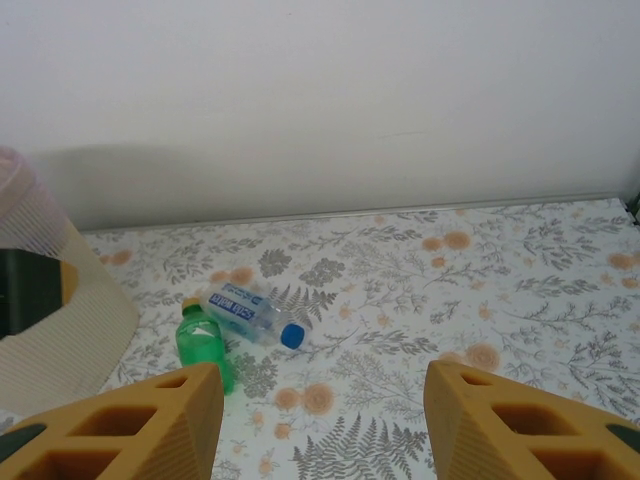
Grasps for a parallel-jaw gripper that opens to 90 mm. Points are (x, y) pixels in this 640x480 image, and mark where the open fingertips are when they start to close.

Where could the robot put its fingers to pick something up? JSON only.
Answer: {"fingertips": [[278, 335], [313, 348]]}

